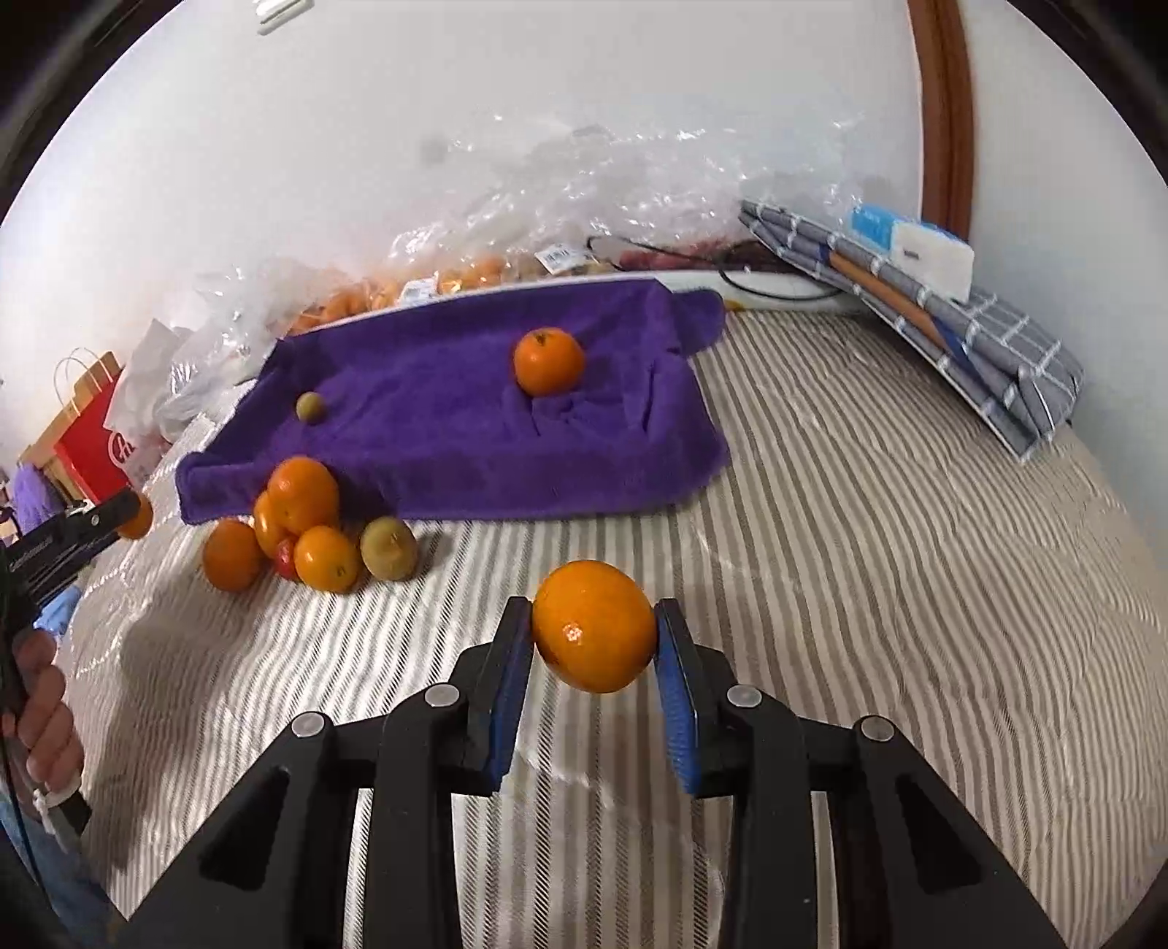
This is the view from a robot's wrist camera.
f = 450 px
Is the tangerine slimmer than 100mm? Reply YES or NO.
YES.

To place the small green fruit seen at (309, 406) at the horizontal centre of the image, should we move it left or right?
Right.

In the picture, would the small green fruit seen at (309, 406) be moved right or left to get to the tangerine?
Right.

